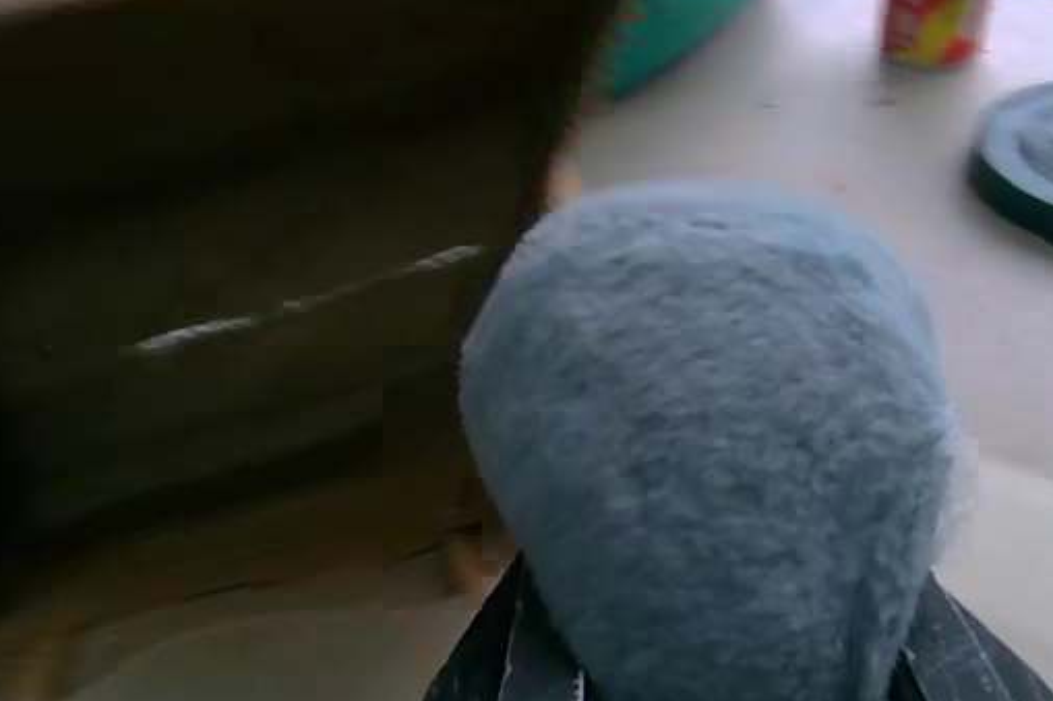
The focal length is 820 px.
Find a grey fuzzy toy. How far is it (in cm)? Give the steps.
Position in the image: (710, 424)
Edges: (550, 612), (950, 476)
Span in pixels = √((950 - 550)² + (612 - 476)²) = 422 px
Actual span ≈ 3.3 cm
Depth = focal length × actual span / span in pixels = 820 × 3.3 / 422 = 6.4 cm
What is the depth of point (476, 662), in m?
0.065
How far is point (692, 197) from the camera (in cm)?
7.4
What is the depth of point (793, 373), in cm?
6.3
